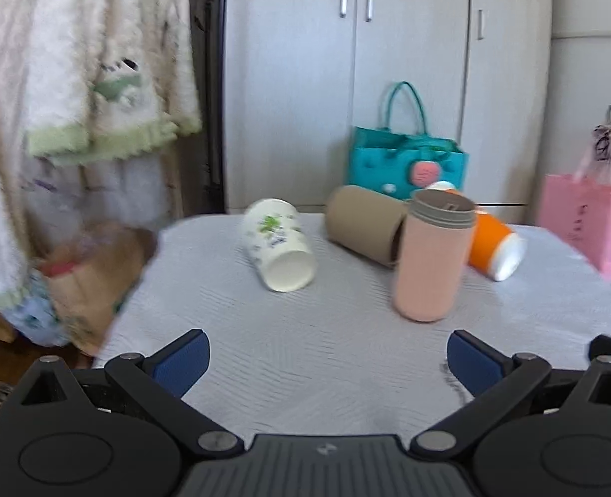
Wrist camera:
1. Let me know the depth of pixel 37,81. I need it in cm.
About 45.4 centimetres.
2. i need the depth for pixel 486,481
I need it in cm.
About 4.6 centimetres.
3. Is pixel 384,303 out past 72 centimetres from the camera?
No.
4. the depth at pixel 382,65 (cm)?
About 92.7 centimetres.
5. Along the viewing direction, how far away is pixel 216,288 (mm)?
About 371 millimetres.
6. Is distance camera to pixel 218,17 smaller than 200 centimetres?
Yes.
